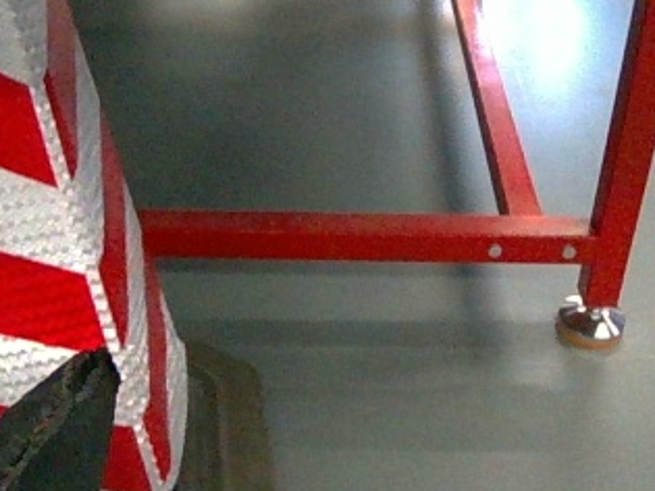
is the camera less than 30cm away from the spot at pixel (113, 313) no
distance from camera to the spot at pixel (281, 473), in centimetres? 79.2cm
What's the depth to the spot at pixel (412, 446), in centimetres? 81.6cm
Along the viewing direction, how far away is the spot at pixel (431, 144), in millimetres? 1311mm
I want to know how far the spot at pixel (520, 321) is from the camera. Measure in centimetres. 96.1cm
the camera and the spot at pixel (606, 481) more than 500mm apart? yes
